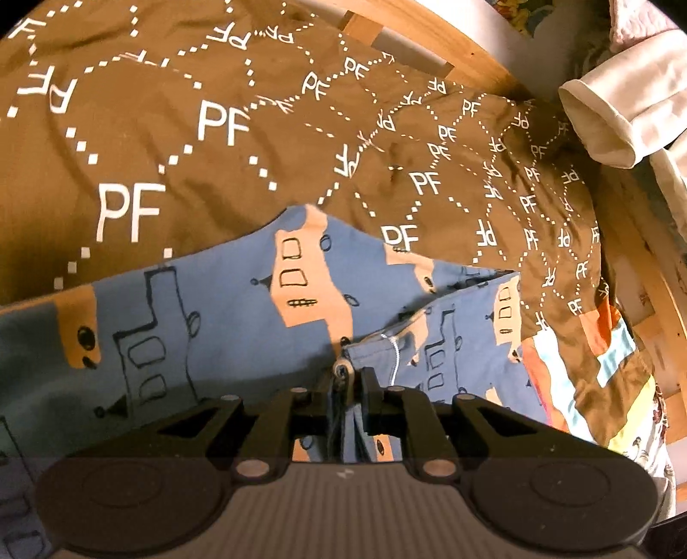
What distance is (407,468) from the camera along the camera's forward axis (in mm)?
58

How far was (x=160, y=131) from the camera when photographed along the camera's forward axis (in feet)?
0.384

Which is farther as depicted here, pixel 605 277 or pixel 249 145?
pixel 605 277

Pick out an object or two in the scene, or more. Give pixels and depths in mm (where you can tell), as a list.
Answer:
- multicoloured patchwork cloth (600, 343): 354 mm
- white garment (609, 115)
- brown bedspread (172, 129): 122 mm

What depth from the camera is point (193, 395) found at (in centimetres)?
11.8

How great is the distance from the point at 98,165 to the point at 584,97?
21.22 inches

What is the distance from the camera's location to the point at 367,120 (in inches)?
11.25

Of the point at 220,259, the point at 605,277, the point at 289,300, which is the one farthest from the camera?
the point at 605,277

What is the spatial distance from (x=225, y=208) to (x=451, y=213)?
0.196m

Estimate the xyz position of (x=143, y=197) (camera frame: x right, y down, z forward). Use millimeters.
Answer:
(-89, -44, 113)

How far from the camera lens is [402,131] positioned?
320mm

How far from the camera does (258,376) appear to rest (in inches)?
5.65

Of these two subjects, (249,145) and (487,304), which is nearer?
(249,145)

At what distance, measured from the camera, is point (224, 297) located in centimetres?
14.1

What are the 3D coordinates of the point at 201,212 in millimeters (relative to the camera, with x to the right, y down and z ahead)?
(-71, -42, 140)

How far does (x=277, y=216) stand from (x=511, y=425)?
0.495 ft

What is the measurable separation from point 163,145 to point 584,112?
1.799 feet

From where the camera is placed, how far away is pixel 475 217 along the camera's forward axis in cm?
27.9
